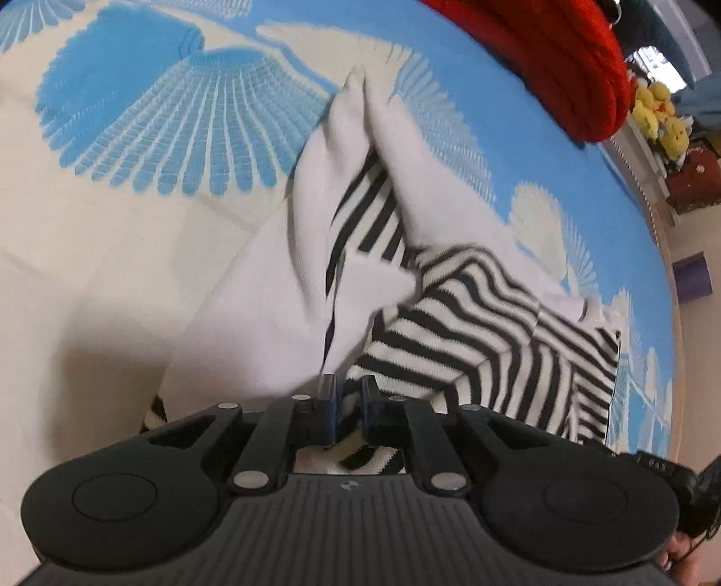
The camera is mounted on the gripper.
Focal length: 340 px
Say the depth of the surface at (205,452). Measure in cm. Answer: 6.6
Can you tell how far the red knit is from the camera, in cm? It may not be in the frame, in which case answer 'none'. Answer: 37.8
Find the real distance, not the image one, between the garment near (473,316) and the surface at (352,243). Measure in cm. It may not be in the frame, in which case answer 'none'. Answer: 8.1
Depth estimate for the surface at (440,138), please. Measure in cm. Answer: 27.4
